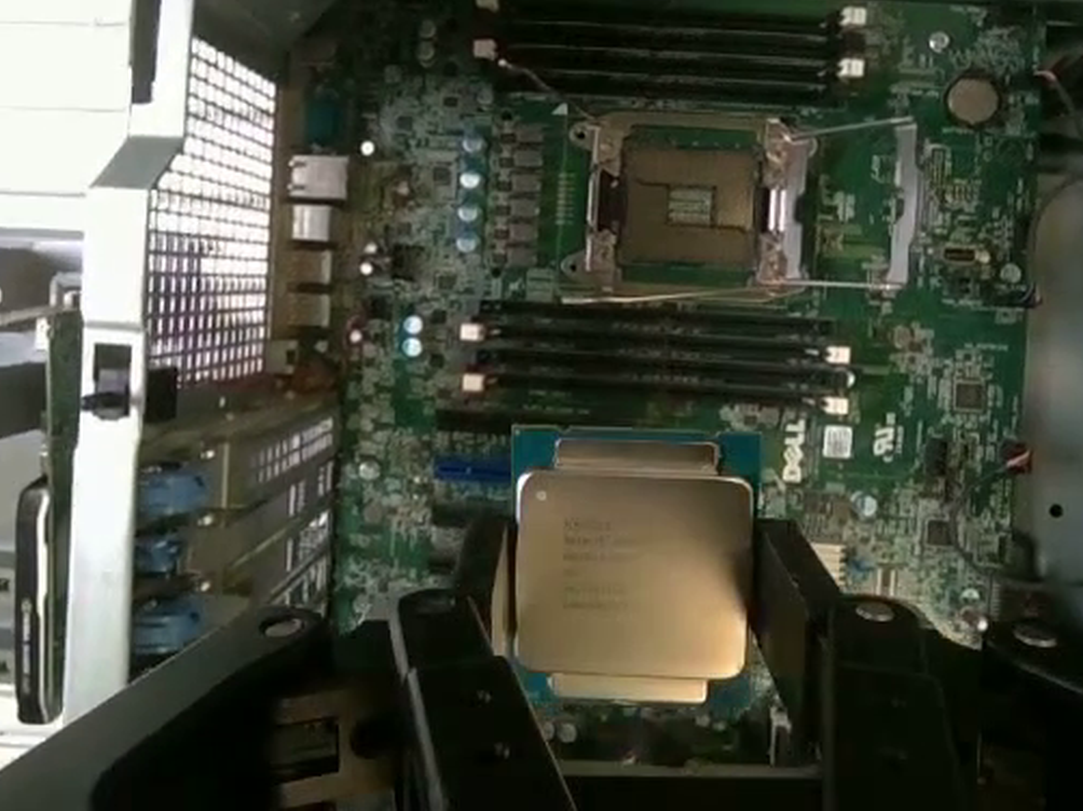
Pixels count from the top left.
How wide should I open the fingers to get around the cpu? Roughly 1.5 in
